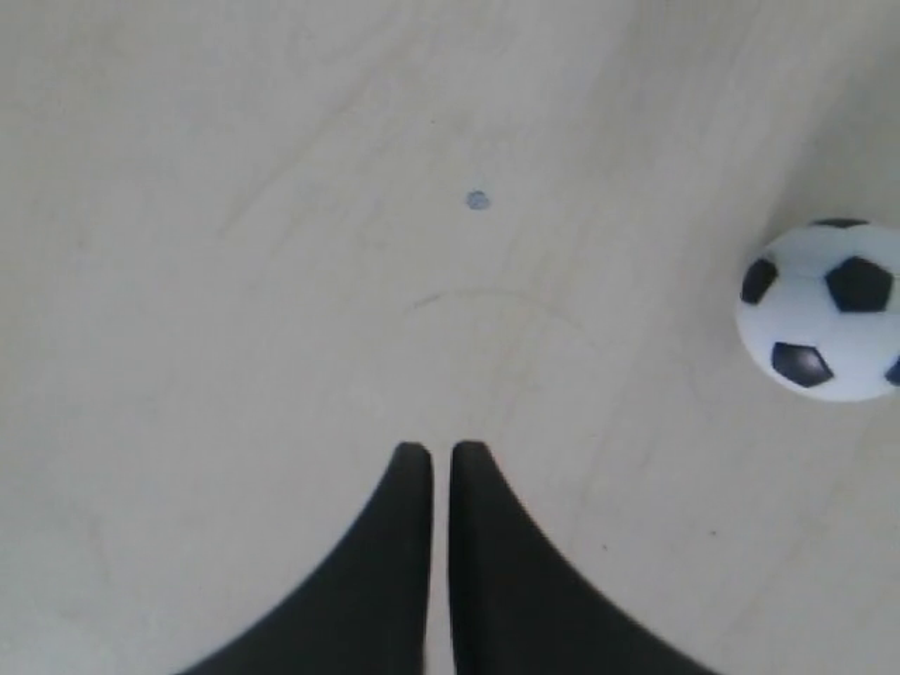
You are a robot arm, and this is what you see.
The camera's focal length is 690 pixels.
How much left-right adjustment before the fingers are lined up with the ball? A rough figure will do. Tell me briefly.
Answer: Around 7 cm right.
From this vantage point, how far off is the ball? A rough figure will do. Tell me briefly.
Answer: Roughly 12 cm from the viewpoint.
